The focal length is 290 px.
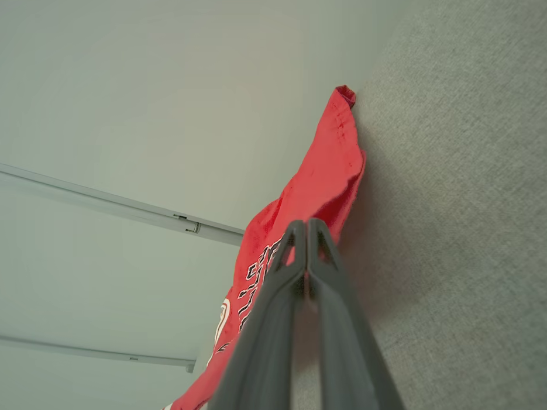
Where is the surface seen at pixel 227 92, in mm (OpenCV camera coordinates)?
(-84, -210, 546)

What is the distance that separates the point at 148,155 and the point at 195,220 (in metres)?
0.210

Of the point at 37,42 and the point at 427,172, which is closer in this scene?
the point at 427,172

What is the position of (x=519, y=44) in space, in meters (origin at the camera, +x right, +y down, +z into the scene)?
(0.116, -0.076, 0.124)

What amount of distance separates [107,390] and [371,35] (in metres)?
1.586

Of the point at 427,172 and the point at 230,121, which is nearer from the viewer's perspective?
the point at 427,172

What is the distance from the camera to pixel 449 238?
0.132 m

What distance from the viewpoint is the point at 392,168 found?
0.621ft

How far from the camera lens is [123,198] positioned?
72.6 cm

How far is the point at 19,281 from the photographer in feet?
3.001

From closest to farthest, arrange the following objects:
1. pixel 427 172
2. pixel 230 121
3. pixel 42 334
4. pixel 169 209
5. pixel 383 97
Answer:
pixel 427 172
pixel 383 97
pixel 230 121
pixel 169 209
pixel 42 334

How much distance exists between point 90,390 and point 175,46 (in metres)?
1.387

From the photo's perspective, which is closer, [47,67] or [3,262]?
[47,67]

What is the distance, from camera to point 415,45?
205 mm

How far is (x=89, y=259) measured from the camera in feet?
2.827

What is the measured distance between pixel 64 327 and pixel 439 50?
1.381 metres

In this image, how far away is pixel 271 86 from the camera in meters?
0.536

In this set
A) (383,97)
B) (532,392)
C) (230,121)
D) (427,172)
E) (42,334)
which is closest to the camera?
(532,392)

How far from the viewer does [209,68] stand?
519mm

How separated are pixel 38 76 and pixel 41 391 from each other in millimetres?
1199

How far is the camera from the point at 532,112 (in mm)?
110

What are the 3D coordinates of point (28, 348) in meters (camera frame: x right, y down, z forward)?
(-0.946, 0.559, 1.158)

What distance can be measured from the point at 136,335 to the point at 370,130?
1245mm
